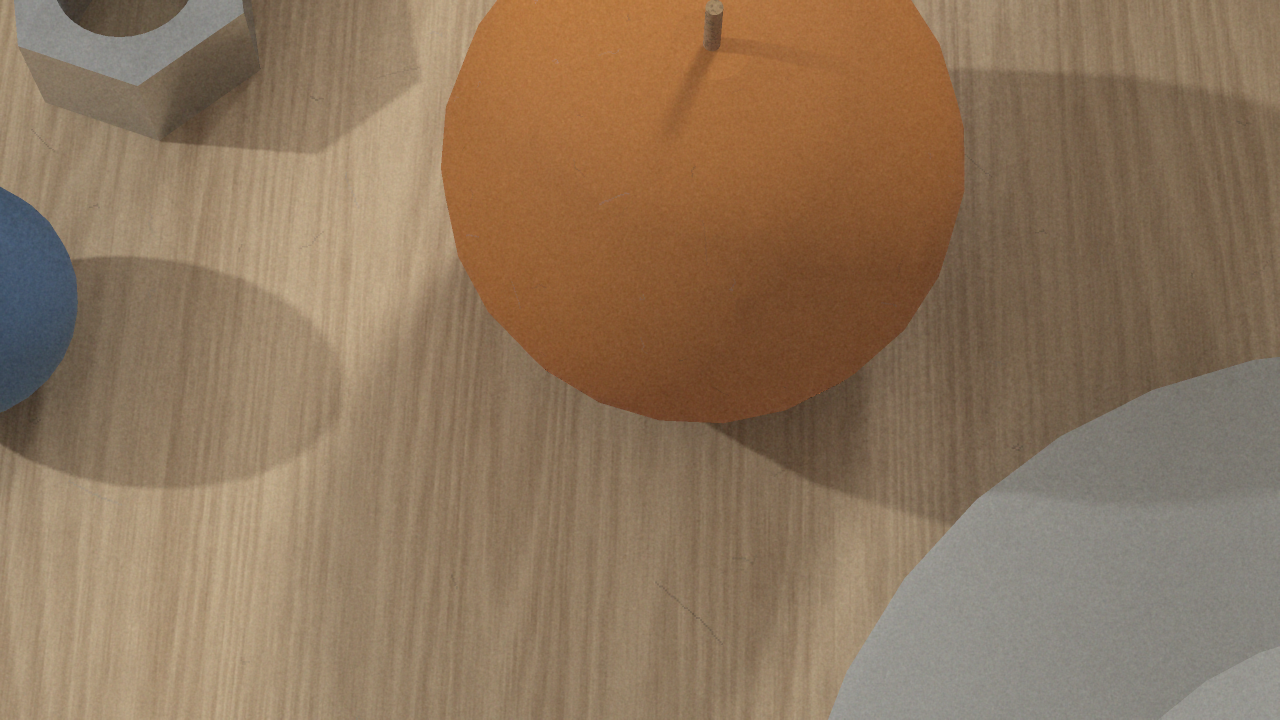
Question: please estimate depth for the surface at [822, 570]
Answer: Approximately 0.383 m.

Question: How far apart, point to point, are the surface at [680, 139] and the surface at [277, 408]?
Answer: Estimated: 0.100 m.

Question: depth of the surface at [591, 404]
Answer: Somewhere near 0.393 m.

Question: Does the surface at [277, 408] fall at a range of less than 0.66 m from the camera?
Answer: yes

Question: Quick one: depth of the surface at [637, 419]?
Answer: Maybe 0.392 m.

